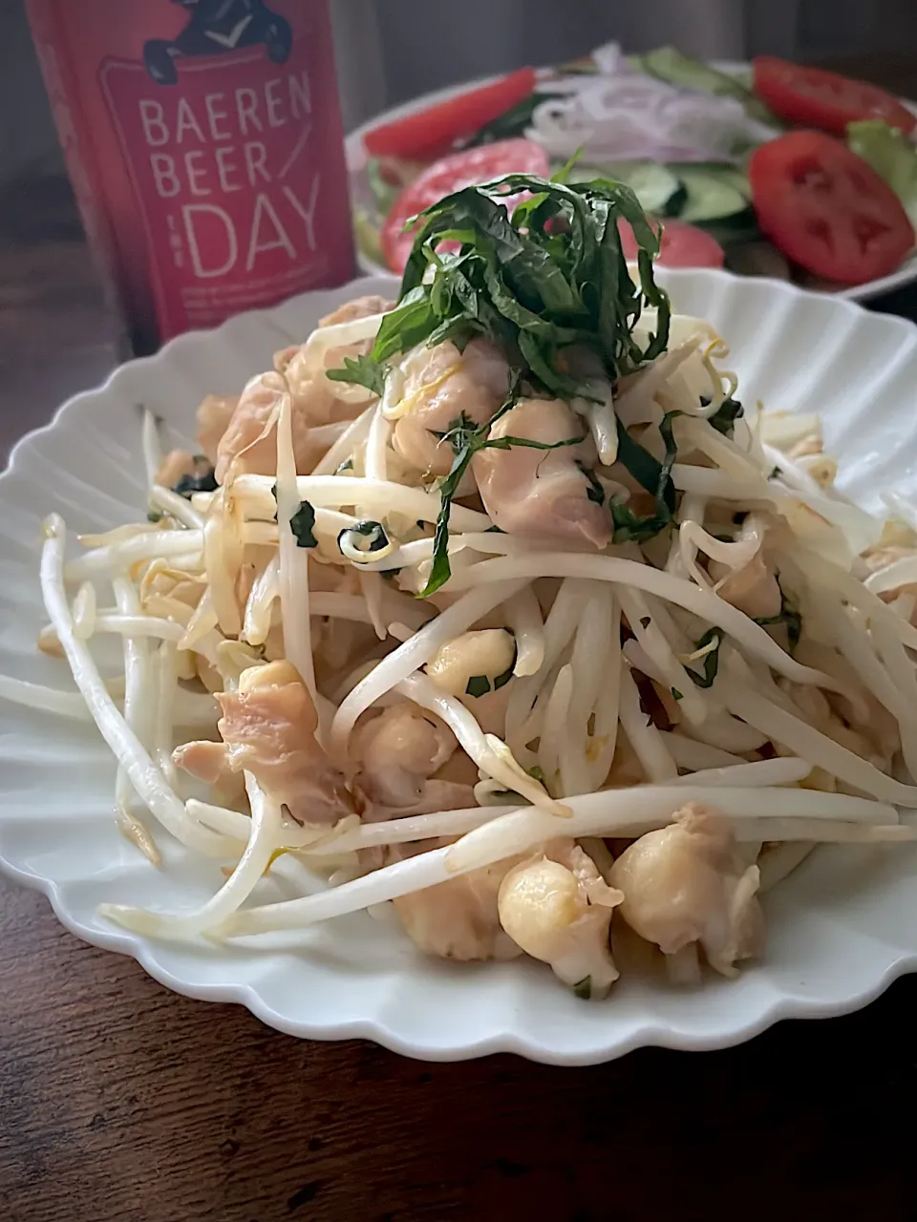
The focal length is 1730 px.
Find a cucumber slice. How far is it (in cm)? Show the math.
Location: (702, 79)
Opposite edges: (642, 55), (779, 123)
Apparent span = sqrt((779 - 642)^2 + (123 - 55)^2) = 153 px
Actual span: about 5.2 cm
Depth = focal length * actual span / apparent span = 1730 * 5.2 / 153 = 58.8 cm
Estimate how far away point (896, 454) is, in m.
0.386
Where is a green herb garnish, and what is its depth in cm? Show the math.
Location: (529, 282)
Opposite edges: (329, 374), (651, 269)
Apparent span = sqrt((651 - 329)^2 + (374 - 269)^2) = 339 px
Actual span: about 6.3 cm
Depth = focal length * actual span / apparent span = 1730 * 6.3 / 339 = 32.2 cm
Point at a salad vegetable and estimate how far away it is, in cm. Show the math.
Location: (449, 118)
Opposite edges: (371, 153), (535, 81)
Apparent span = sqrt((535 - 371)^2 + (153 - 81)^2) = 179 px
Actual span: about 5.9 cm
Depth = focal length * actual span / apparent span = 1730 * 5.9 / 179 = 57.0 cm
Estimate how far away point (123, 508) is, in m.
0.389
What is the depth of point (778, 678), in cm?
33.0
